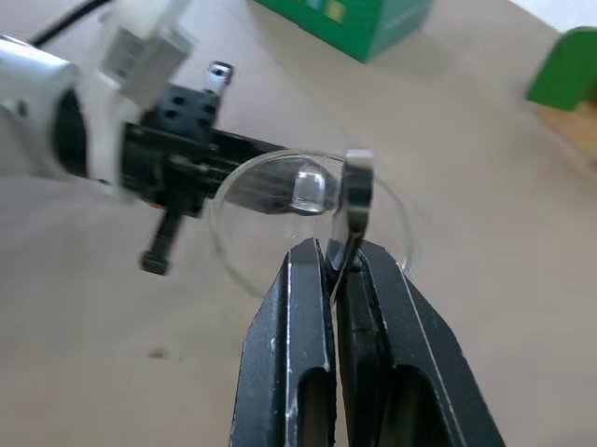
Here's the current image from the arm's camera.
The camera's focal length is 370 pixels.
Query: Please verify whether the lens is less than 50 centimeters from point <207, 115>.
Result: yes
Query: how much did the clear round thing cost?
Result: can't tell from the photo
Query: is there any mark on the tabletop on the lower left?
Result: yes, there's a small dark smudge on the otherwise plain surface.
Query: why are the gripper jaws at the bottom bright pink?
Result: they're not pink, they're dark grey or black
